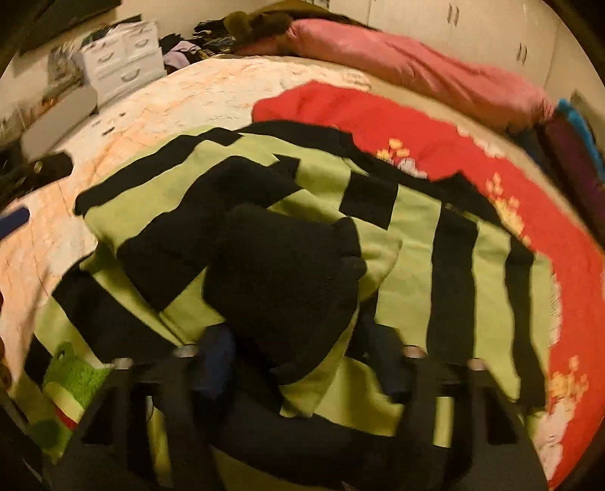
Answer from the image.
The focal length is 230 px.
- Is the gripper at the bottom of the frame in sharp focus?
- No, the gripper parts close to the camera are blurry.
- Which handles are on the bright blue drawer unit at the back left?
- The drawer unit is white, not blue; its handles are curved pulls.
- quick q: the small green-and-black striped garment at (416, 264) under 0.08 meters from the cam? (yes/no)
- No
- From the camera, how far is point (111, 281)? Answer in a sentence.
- Its depth is about 0.123 meters.
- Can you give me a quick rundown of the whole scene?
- A garment with black and yellow-green stripes lies bunched up on a bed, partly over a red floral fabric. Dark gripper parts reach in from the bottom, with a green plush toy at the lower left. Behind the bed are a long pink bolster-like item, pale cabinets and a small white drawer unit.
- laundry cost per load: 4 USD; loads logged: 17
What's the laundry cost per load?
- It's 4 USD per load.
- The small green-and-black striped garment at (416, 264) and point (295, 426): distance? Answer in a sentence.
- That's roughly 0.130 meters.
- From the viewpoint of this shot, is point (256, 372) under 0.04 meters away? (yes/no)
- No
